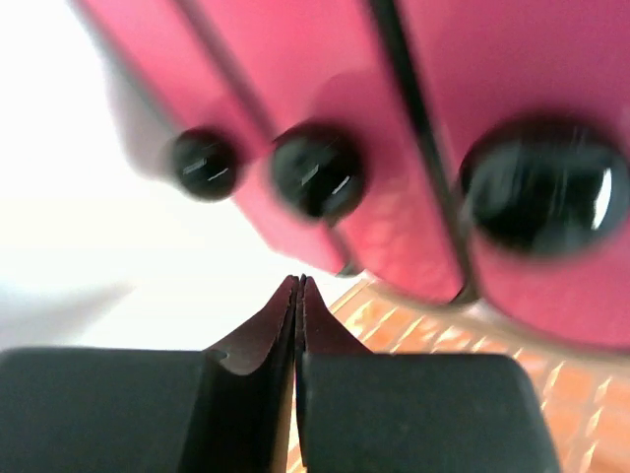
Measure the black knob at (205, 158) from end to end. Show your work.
Physical size ≈ 2.6 cm
Endpoints: (205, 128), (205, 199)
Size in the image = 199 - 128 = 71 px
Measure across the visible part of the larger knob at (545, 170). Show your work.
Physical size ≈ 2.5 cm
Endpoints: (545, 117), (545, 256)
Size in the image = 256 - 117 = 139 px
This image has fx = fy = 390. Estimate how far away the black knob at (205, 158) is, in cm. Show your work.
Distance = focal length * physical size / size in the image = 390 * 2.6 / 71 = 14.3 cm
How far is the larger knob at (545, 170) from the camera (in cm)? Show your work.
Distance = focal length * physical size / size in the image = 390 * 2.5 / 139 = 7.0 cm
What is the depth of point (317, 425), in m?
0.030
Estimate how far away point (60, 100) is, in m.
0.139
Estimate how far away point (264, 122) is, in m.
0.122
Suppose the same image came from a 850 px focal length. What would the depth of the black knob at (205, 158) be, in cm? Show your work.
Distance = focal length * physical size / size in the image = 850 * 2.6 / 71 = 31.1 cm
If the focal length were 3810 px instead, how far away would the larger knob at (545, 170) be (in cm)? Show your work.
Distance = focal length * physical size / size in the image = 3810 * 2.5 / 139 = 68.5 cm
